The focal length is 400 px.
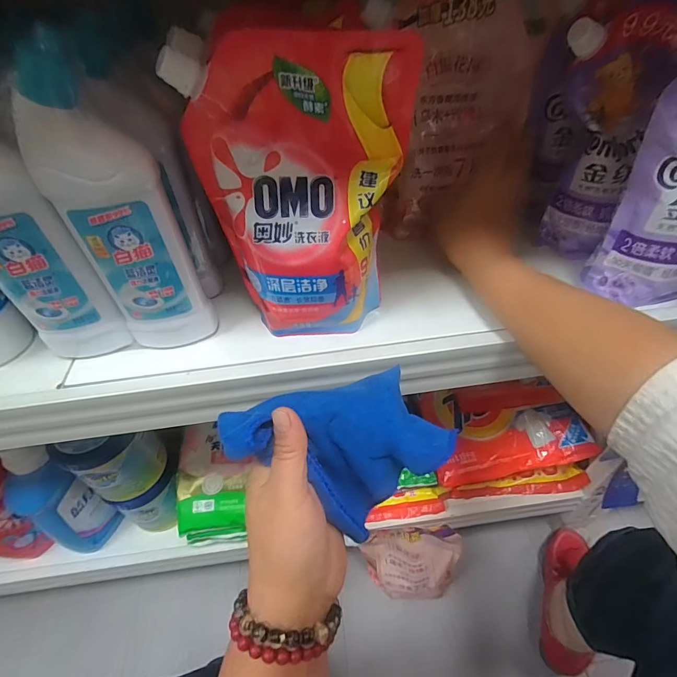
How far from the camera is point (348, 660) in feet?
2.277

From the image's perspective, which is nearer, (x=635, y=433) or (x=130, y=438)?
(x=635, y=433)

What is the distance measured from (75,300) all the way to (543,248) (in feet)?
1.612

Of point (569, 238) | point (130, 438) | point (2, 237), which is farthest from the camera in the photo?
point (130, 438)

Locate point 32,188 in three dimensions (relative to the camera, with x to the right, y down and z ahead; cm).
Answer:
(-21.4, -10.4, 27.6)

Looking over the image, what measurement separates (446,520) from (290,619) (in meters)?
0.528

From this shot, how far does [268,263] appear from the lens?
341mm

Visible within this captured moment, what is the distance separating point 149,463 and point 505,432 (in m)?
0.567

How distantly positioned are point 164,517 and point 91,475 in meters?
0.169

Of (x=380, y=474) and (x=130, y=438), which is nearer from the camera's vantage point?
(x=380, y=474)

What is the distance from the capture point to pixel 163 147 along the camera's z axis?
0.341 meters

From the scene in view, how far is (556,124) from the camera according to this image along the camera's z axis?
43.0cm

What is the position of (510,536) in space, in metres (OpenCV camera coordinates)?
(0.342, 0.393, 0.786)

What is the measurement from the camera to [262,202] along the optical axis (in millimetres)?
318

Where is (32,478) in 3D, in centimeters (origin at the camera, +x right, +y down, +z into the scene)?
(-43.8, 20.0, 56.6)

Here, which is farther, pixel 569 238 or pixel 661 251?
pixel 569 238

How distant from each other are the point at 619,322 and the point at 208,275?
373mm

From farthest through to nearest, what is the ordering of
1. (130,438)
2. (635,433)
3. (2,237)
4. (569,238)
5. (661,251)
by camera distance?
(130,438), (569,238), (661,251), (2,237), (635,433)

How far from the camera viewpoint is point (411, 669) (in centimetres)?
69.1

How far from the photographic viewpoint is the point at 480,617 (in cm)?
73.1

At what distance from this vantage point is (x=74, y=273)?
12.98 inches

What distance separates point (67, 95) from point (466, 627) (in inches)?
36.47

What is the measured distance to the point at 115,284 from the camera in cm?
33.6
